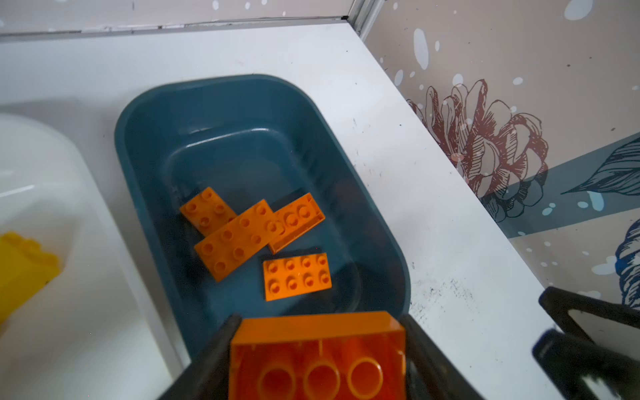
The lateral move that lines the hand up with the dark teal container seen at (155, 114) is 13 centimetres left.
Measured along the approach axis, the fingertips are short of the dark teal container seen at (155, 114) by 12 centimetres.
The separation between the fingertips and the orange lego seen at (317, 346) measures 2 centimetres.
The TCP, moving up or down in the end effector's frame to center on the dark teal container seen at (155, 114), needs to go 6 centimetres up.
